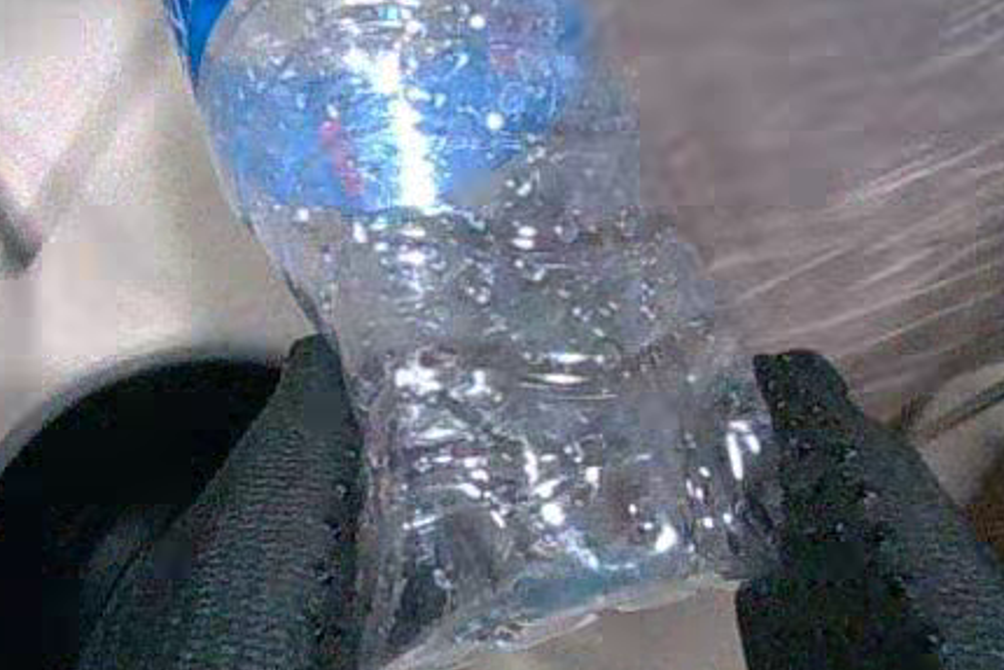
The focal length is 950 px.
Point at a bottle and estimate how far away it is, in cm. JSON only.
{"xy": [421, 120], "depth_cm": 9.5}
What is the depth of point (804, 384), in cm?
8.7
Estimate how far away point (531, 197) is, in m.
0.093
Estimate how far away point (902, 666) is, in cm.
6.6
